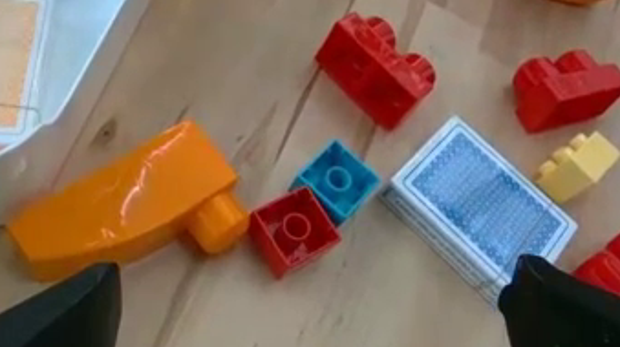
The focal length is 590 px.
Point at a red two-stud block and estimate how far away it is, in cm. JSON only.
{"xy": [386, 77], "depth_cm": 32.2}
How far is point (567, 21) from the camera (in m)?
0.425
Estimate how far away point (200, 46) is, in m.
0.338
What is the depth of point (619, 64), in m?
0.417
